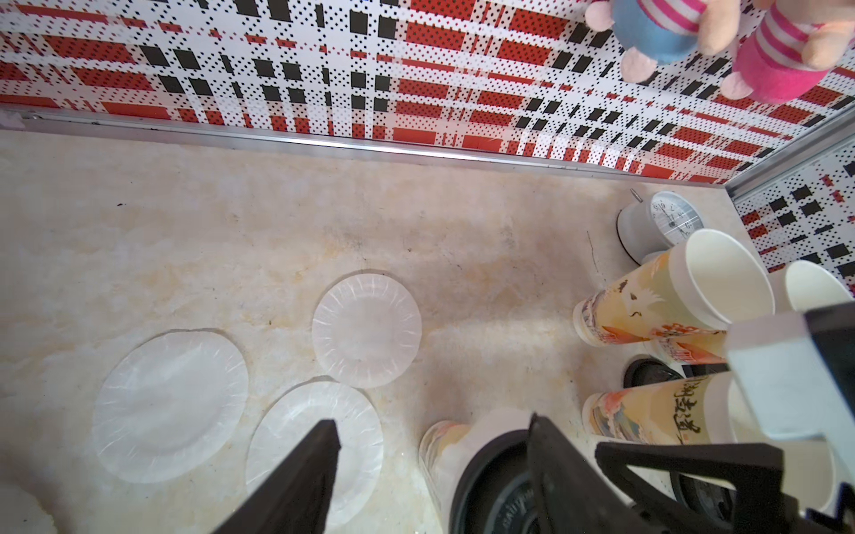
<question>Where is the round paper at x=170, y=401 left-right relative to the gripper fingers, and how far? Use mm.</question>
<answer>left 238</answer>
<question>Would a 220 mm advance of the TCP along its approach vector fall short of the round paper at x=170, y=401? (yes/no)</question>
<answer>no</answer>
<question>Which side of the fingers is the cup at x=684, y=305 on, and how far over? Use mm.</question>
<answer>right 216</answer>
<question>Say the depth of the cup at x=684, y=305. Use mm. Digits only.</question>
<answer>257</answer>
